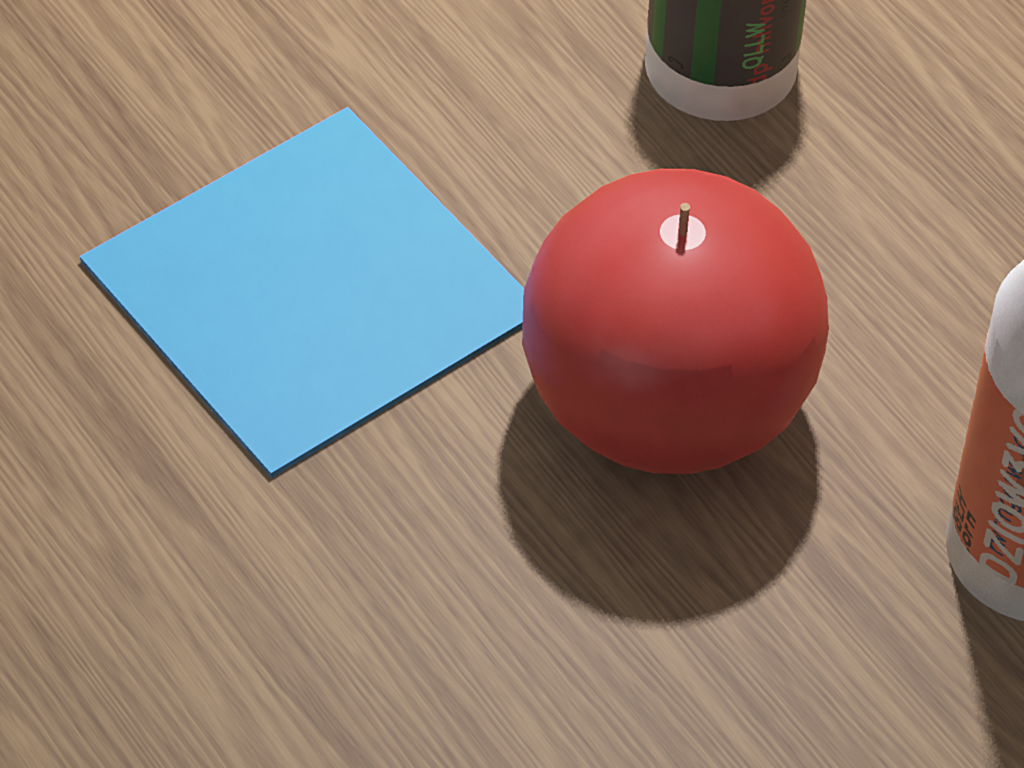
> I want to know how far the tile located at 309,290 is from point 929,33.
A. 20.8cm
B. 6.7cm
C. 11.8cm
A.
> Find the distance between point 758,500 and point 642,396.
A. 25.1cm
B. 3.1cm
C. 6.3cm
D. 12.6cm
C.
> For this image, determine the depth of the tile located at 309,290.
A. 197.3cm
B. 96.6cm
B.
> How far into the scene is point 642,396, counting from the camera?
A. 88.4cm
B. 179.8cm
C. 21.4cm
D. 43.5cm
A.
